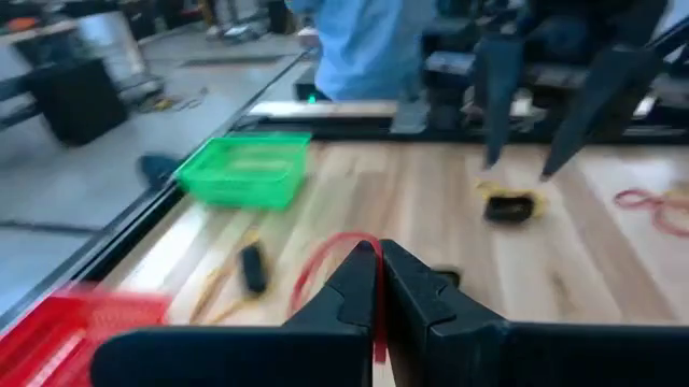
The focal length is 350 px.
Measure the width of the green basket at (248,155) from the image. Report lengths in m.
about 0.161 m

